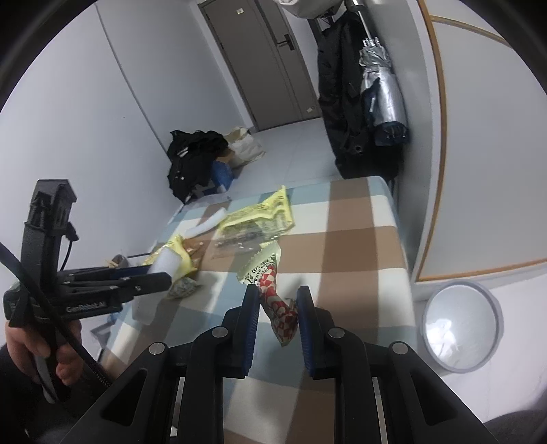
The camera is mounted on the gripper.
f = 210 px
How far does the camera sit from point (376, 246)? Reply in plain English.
From the lens, point (376, 246) is about 0.222m away.
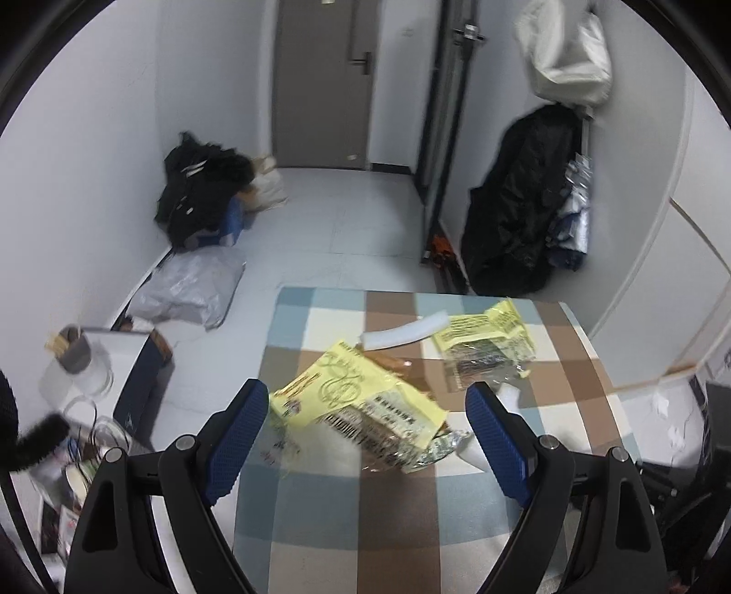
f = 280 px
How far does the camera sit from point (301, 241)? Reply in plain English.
From the lens, point (301, 241) is about 1.265m away.
